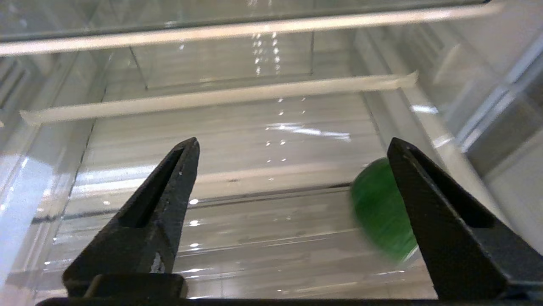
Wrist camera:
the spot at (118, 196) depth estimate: 0.339 m
